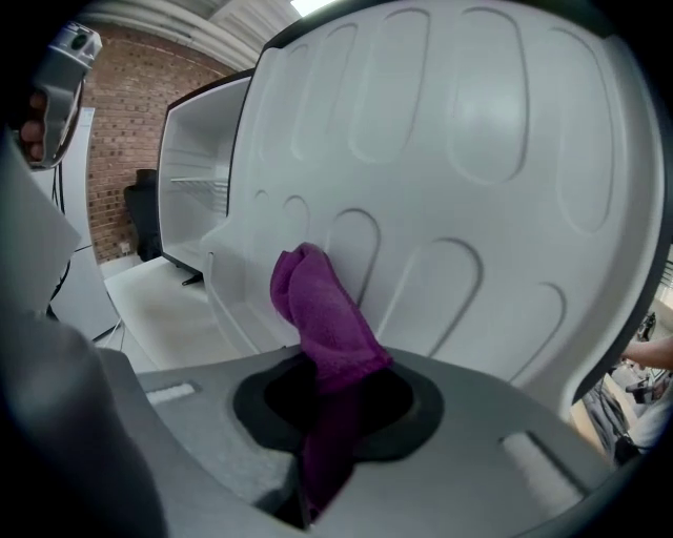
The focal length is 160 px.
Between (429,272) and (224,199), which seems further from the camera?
(224,199)

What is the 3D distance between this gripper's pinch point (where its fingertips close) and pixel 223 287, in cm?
15.9

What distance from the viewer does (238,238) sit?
16.7 centimetres

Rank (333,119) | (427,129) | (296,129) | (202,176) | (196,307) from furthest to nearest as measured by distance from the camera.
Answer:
(202,176) > (196,307) > (296,129) > (333,119) > (427,129)

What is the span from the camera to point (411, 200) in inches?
2.67

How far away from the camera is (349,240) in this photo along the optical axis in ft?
0.30

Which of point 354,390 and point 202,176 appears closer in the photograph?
point 354,390

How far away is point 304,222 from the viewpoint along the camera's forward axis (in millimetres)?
113

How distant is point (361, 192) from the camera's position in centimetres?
8.3

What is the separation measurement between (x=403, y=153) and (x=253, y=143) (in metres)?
0.15

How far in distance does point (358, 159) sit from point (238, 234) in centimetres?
15.7

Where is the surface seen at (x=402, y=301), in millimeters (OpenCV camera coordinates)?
(33, 19, 79)

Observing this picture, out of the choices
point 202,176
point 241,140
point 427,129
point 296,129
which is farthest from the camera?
point 202,176

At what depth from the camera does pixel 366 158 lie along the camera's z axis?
0.08m

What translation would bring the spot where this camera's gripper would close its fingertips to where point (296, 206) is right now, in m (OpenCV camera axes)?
(-0.026, -0.098, 0.009)

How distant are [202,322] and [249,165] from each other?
0.979ft

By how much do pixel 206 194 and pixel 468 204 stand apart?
2.131ft

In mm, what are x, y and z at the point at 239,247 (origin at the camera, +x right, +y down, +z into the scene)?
(-120, -22, 172)

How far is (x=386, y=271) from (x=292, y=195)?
9.1cm

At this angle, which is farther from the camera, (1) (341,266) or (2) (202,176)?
(2) (202,176)

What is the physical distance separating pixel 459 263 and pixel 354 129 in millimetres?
91

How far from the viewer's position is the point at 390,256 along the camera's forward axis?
79 millimetres

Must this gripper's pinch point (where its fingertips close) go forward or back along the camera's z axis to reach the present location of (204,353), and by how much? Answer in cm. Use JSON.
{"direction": "forward", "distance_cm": 9.2}

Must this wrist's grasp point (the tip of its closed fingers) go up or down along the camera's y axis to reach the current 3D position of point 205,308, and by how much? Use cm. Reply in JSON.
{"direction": "down", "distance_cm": 3.9}

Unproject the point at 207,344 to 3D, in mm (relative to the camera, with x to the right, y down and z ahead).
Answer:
(-230, 138, 214)

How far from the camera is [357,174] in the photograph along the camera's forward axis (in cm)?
8.2

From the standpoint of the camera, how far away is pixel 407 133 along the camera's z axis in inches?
2.40
